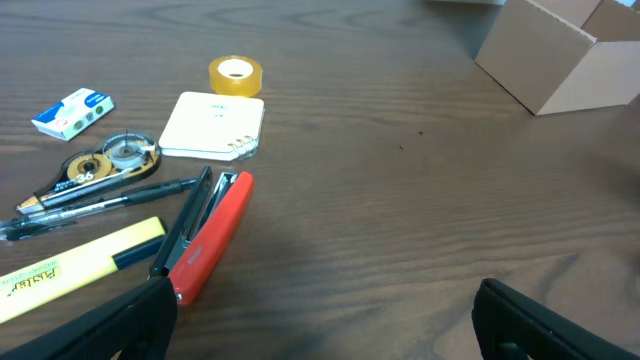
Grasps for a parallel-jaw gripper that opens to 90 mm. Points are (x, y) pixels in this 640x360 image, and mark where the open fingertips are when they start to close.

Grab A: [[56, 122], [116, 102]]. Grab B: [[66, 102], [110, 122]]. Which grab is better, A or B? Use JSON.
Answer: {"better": "B", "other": "finger_hits_object"}

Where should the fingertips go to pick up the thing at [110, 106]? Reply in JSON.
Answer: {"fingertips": [[53, 97], [115, 133]]}

